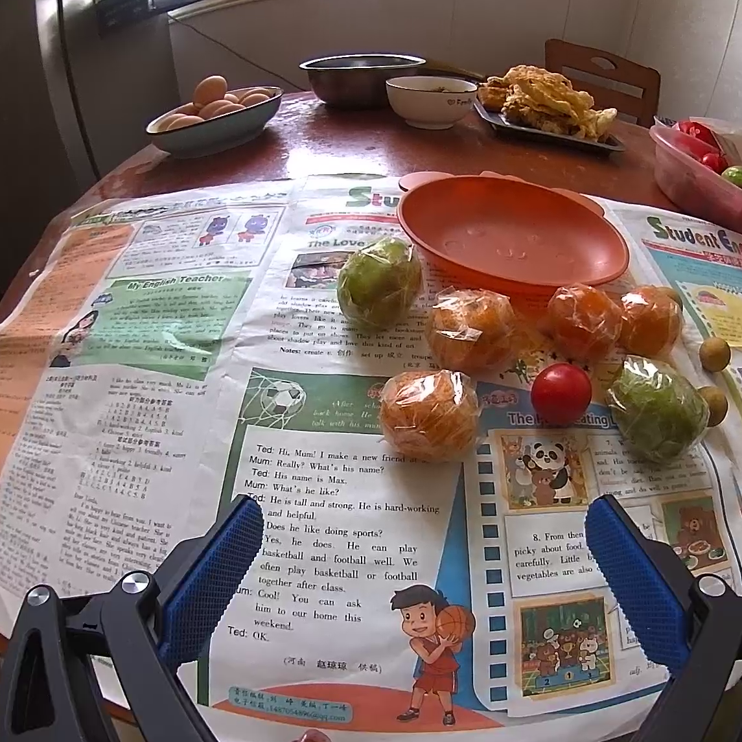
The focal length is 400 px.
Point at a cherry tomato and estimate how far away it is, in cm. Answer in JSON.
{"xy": [560, 392], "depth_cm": 17.2}
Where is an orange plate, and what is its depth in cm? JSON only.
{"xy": [503, 234], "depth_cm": 27.0}
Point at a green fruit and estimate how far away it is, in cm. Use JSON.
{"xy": [733, 175], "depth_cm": 29.8}
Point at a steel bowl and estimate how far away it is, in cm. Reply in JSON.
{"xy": [352, 82], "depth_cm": 41.5}
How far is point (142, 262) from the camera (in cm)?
24.2
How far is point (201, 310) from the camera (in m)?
0.21
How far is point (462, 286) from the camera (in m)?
0.23
